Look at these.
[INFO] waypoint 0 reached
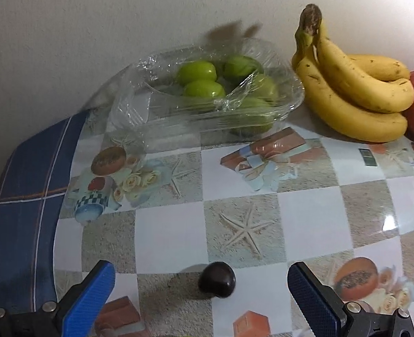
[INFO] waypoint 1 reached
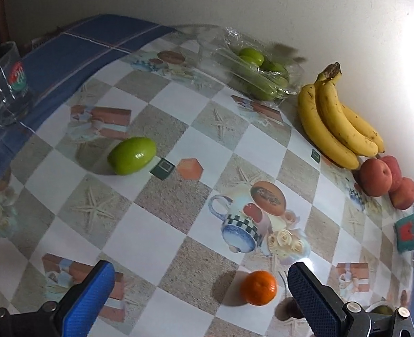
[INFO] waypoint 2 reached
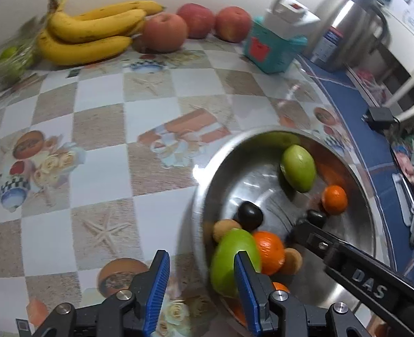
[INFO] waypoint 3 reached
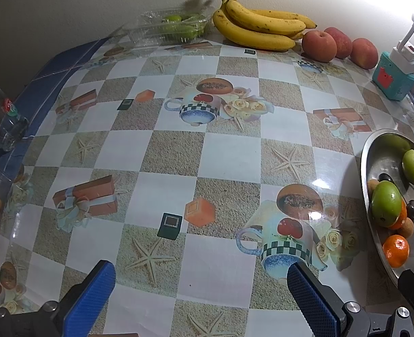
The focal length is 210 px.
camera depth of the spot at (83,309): 0.06 m
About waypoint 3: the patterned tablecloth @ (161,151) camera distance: 0.24 m
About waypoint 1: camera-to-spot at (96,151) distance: 0.23 m
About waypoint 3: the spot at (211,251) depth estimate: 0.18 m
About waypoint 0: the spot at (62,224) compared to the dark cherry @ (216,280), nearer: the dark cherry @ (216,280)
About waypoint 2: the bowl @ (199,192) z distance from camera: 0.17 m
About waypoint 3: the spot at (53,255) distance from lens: 0.18 m
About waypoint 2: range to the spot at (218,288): 0.13 m
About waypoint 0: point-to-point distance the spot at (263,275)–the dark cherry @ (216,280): 0.04 m
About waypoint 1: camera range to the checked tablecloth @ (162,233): 0.20 m
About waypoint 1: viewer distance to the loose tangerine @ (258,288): 0.17 m
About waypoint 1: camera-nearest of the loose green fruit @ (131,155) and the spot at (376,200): the loose green fruit @ (131,155)
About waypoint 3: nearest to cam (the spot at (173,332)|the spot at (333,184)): the spot at (173,332)
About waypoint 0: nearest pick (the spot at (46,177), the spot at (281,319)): the spot at (281,319)
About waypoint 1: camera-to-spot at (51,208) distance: 0.18 m
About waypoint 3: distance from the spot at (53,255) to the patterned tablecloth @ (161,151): 0.18 m
